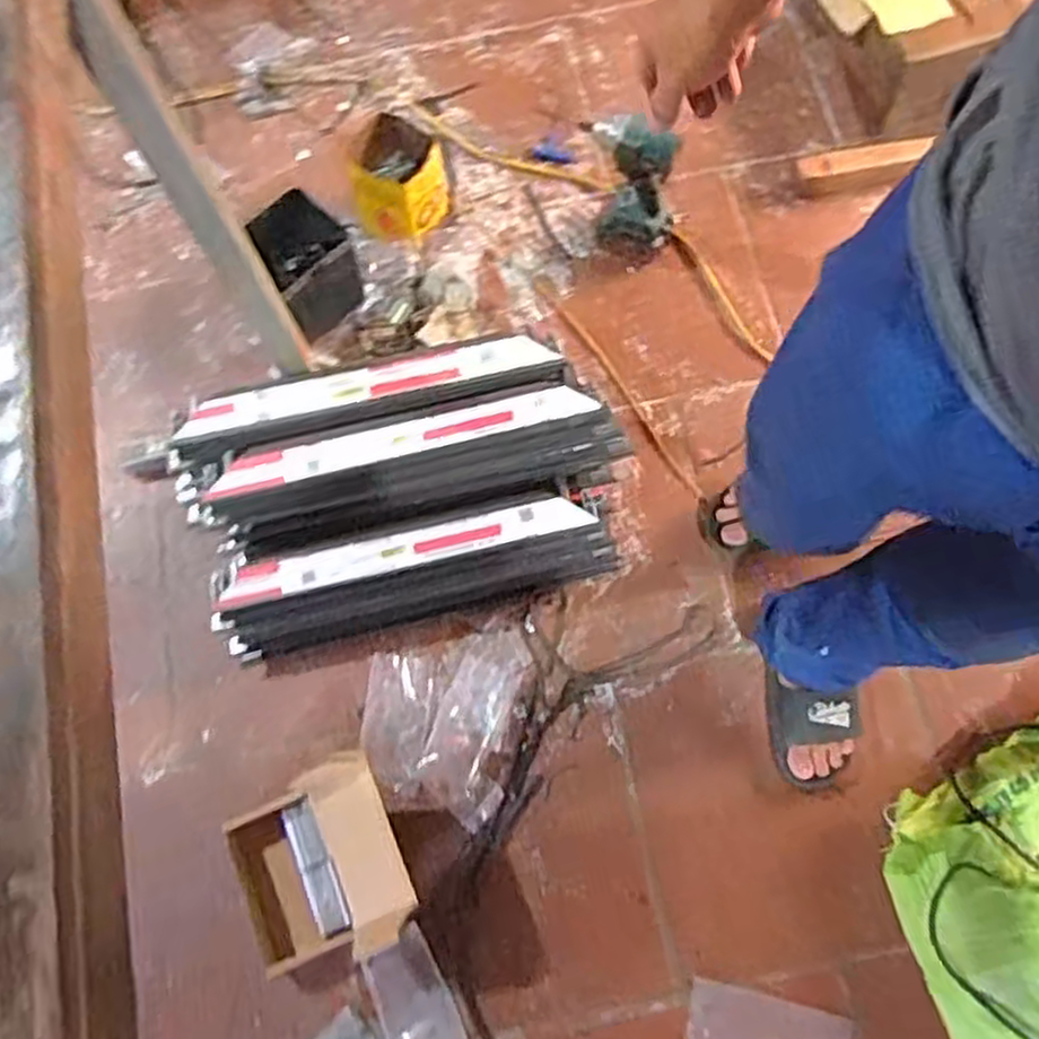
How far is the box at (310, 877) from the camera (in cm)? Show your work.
Edges: (298, 778), (363, 961)
True span parallel to the image plane: about 24.9 cm
Span in pixels = sqrt((363 - 298)^2 + (961 - 778)^2) = 194 px
Focal length: about 860 px
Depth = focal length * true span / span in pixels = 860 * 24.9 / 194 = 110.4 cm
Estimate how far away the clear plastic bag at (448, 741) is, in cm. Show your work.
Edges: (470, 634), (468, 832)
True span parallel to the image plane: about 27.9 cm
Span in pixels = sqrt((470 - 468)^2 + (832 - 634)^2) = 198 px
Depth = focal length * true span / span in pixels = 860 * 27.9 / 198 = 121.2 cm
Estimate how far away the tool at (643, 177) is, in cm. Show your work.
Edges: (633, 114), (638, 259)
True span parallel to the image plane: about 22.3 cm
Span in pixels = sqrt((638 - 633)^2 + (259 - 114)^2) = 145 px
Depth = focal length * true span / span in pixels = 860 * 22.3 / 145 = 132.3 cm
